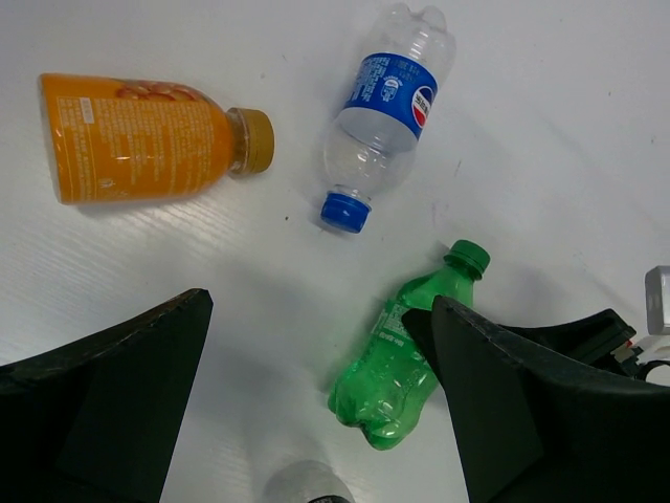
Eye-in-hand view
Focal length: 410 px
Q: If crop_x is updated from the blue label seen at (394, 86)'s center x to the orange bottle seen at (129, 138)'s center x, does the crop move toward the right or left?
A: left
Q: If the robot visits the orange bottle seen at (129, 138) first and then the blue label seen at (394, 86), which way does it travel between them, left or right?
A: right
